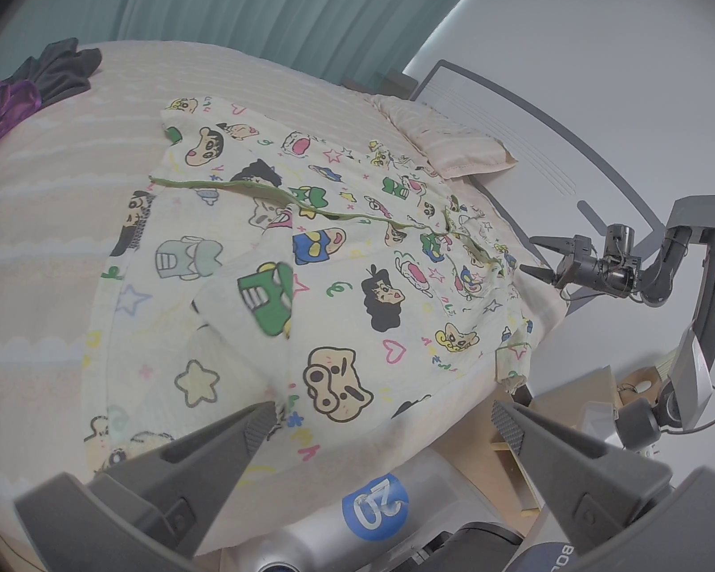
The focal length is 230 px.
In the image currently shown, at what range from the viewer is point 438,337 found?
0.211 m

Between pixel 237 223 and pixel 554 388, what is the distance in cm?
111.4

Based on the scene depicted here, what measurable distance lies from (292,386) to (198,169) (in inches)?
8.38

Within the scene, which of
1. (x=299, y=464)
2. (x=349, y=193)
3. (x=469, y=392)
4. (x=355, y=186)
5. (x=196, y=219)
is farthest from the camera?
(x=355, y=186)

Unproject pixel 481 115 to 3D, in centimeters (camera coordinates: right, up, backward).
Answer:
(57.4, 83.4, -86.4)

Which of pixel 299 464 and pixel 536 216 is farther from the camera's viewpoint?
pixel 536 216

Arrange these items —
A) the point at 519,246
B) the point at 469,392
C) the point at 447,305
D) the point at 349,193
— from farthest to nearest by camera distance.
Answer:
1. the point at 519,246
2. the point at 349,193
3. the point at 447,305
4. the point at 469,392

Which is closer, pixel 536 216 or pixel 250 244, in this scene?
pixel 250 244

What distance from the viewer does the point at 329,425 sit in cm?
12.5

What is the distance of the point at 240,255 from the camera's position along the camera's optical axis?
15.6cm

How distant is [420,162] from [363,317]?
2.015 ft

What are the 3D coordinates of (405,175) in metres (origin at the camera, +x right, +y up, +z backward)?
(0.096, 0.231, -0.445)

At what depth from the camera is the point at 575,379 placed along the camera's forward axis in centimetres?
60.6

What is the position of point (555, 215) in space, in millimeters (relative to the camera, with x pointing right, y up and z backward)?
(739, 277, -661)

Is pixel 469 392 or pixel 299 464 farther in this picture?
pixel 469 392

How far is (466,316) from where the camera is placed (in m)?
0.252

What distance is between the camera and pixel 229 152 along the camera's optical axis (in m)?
0.197

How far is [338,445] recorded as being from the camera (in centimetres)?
12.2

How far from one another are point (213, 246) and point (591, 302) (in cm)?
102.2

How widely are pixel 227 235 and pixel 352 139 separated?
0.409 meters

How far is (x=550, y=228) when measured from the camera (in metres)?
0.681

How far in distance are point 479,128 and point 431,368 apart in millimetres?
1197

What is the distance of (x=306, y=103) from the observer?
503 millimetres
